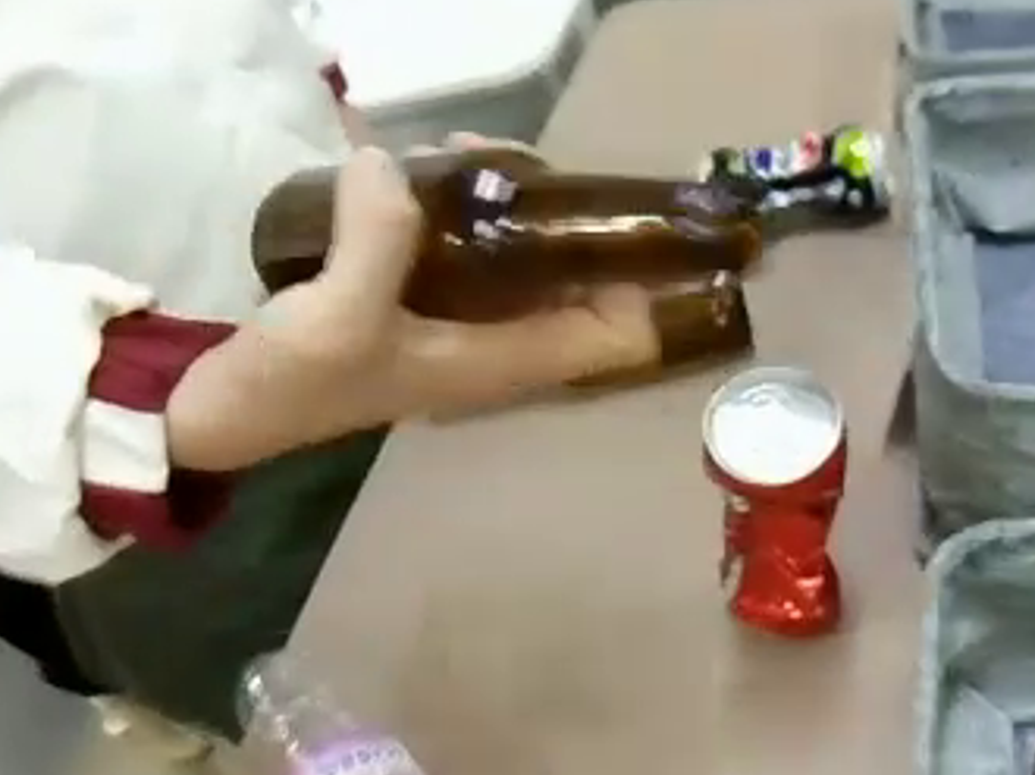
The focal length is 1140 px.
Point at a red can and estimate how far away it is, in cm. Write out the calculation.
Location: (773, 428)
Endpoints: (726, 502), (838, 502)
Apparent size = 838 - 726 = 112 px
Real size: about 4.3 cm
Depth = focal length * real size / apparent size = 1140 * 4.3 / 112 = 43.8 cm
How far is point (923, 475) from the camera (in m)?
0.483
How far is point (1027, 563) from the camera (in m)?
0.383
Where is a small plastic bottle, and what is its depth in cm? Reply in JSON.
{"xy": [340, 757], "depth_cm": 44.7}
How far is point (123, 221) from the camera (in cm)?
53.4
